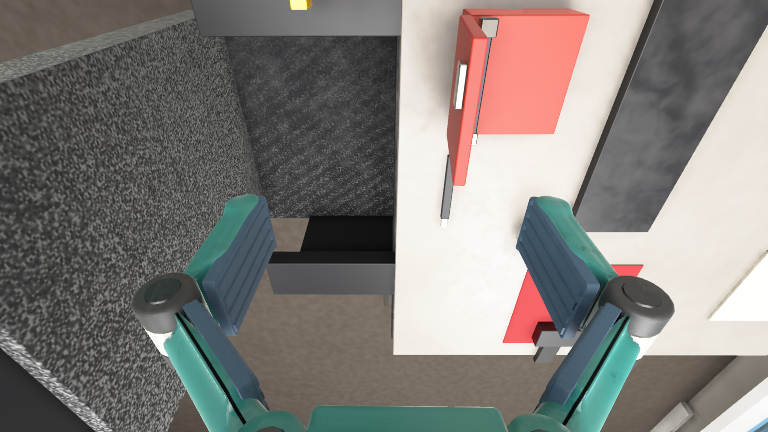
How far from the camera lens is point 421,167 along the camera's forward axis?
0.602 m

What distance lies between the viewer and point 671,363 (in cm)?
230.1

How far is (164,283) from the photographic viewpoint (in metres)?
0.092

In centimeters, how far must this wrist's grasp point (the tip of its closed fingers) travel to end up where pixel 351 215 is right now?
79.4

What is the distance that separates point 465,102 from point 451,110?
0.115m

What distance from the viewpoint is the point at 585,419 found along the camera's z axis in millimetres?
72

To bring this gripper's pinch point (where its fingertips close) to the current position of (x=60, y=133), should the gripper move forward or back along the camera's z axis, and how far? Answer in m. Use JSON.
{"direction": "forward", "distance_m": 0.198}

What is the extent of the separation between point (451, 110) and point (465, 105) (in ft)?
0.375

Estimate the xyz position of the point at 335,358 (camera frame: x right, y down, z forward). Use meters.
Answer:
(-0.315, 0.925, 2.279)

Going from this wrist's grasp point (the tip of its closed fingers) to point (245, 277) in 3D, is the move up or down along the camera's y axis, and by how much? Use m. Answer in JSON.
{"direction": "down", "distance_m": 0.018}

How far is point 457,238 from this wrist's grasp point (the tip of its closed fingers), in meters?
0.579

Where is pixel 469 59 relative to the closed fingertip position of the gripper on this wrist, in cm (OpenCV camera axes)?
(7.2, -14.2, 17.8)

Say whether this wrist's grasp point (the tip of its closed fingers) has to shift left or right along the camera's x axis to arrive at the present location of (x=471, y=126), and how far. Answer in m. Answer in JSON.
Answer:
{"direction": "right", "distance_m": 0.082}

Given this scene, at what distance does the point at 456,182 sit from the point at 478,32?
14.7 centimetres

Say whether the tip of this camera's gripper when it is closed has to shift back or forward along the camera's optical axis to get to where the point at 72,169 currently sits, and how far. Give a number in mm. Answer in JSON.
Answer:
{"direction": "forward", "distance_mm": 210}

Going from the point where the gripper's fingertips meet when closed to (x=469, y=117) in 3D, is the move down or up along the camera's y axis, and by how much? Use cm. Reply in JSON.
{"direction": "up", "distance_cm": 9.8}

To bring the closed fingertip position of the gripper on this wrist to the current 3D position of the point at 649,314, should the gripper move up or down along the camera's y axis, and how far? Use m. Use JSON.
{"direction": "down", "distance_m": 0.022}

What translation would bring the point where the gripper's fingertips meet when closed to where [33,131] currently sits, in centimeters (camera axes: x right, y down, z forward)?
(-31.2, -7.6, 17.2)

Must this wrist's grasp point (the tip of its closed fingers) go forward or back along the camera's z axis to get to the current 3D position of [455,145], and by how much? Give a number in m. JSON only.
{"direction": "forward", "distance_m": 0.248}

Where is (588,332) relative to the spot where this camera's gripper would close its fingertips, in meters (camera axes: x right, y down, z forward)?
(0.043, 0.025, -0.055)
